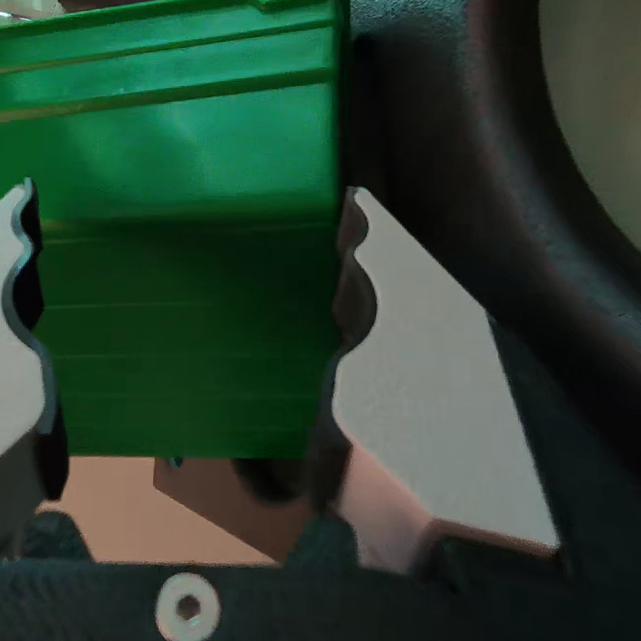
### I need to know: is the spot at pixel column 114, row 520 over 1 m from the camera?
No

### I need to know: is the spot at pixel column 130, row 99 over 0.096 m from the camera?
Yes

### I need to know: is the spot at pixel column 90, row 278 over 0.09 m from the camera?
Yes

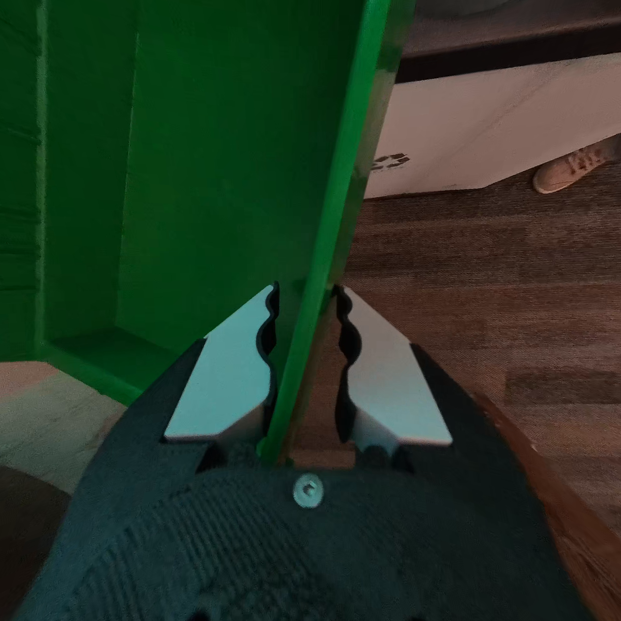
### I need to know: is the spot at pixel column 216, row 586 over 0.098 m from the camera?
No

### I need to know: is the spot at pixel column 574, row 473 over 0.5 m from the camera?
Yes

### I need to know: is the spot at pixel column 92, row 104 over 0.069 m from the camera?
Yes

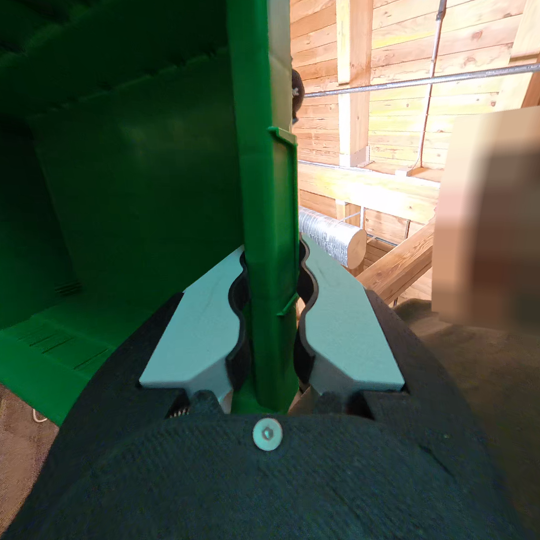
### I need to know: is the spot at pixel column 246, row 261 over 0.075 m from the camera?
Yes

### I need to know: is the spot at pixel column 186, row 67 over 0.29 m from the camera?
No

### I need to know: is the spot at pixel column 97, row 192 over 0.1 m from the camera?
Yes

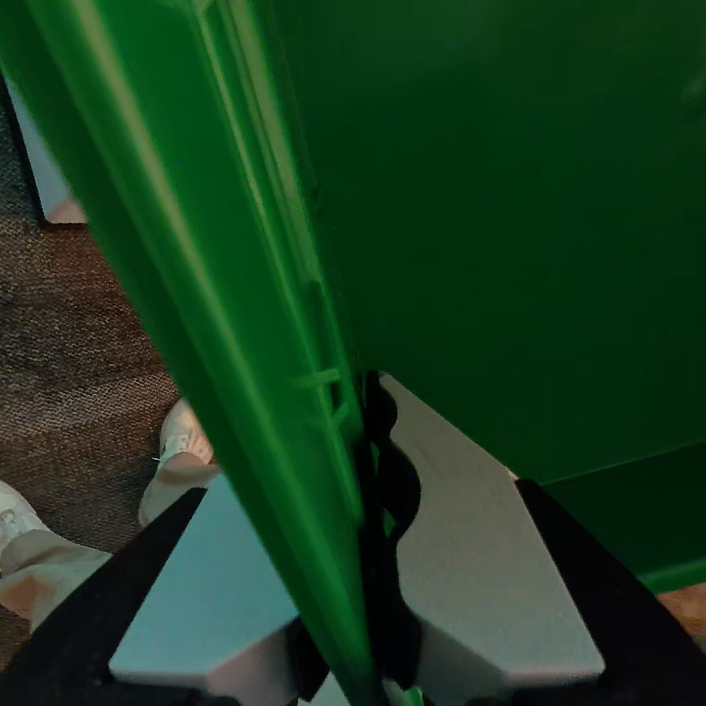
### I need to know: is the spot at pixel column 613, row 685 over 0.029 m from the camera?
Yes

### I need to know: is the spot at pixel column 133, row 639 over 0.027 m from the camera?
Yes

### I need to know: is the spot at pixel column 660, row 277 over 0.08 m from the camera?
Yes

